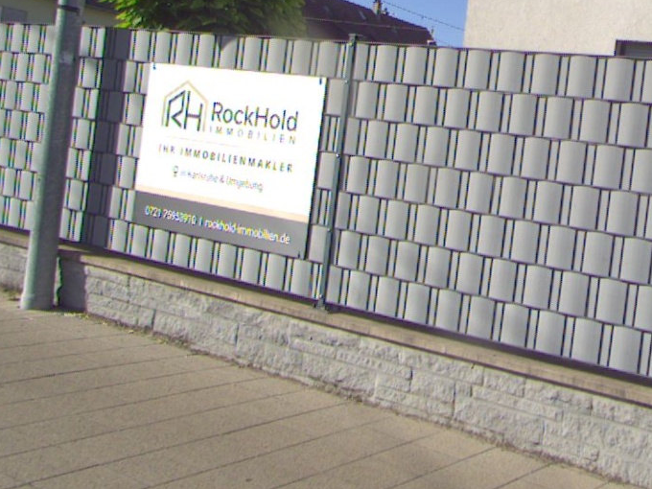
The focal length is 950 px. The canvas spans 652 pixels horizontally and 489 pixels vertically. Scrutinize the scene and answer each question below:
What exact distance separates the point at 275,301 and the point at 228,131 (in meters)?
1.04

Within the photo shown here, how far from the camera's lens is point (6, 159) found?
24.4 ft

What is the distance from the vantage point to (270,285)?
18.5 ft

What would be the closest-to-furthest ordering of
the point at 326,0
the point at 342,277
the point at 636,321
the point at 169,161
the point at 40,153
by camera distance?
the point at 636,321, the point at 342,277, the point at 169,161, the point at 40,153, the point at 326,0

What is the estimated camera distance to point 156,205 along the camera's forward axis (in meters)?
6.30

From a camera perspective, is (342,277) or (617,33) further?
(617,33)

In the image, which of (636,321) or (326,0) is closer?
(636,321)

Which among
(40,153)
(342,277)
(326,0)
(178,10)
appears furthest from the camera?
(326,0)

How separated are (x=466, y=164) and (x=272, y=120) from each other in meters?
1.35

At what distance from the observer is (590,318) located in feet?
14.2

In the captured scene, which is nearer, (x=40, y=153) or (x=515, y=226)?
(x=515, y=226)

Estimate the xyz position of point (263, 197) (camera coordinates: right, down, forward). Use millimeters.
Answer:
(-343, -265, 5737)

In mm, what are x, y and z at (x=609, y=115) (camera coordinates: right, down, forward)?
(1311, -578, 4248)

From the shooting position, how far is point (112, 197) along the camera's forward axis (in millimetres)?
6610

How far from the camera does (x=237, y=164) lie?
5871mm

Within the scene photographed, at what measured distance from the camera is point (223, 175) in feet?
19.6

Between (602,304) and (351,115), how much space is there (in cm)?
180

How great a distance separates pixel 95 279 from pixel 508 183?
3.12 meters

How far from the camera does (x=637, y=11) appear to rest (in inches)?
352

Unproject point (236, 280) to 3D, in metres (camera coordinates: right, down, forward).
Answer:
(-0.50, 0.20, 5.84)

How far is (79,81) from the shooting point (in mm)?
6875

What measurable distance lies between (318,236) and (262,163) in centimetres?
62

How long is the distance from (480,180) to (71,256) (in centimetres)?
318
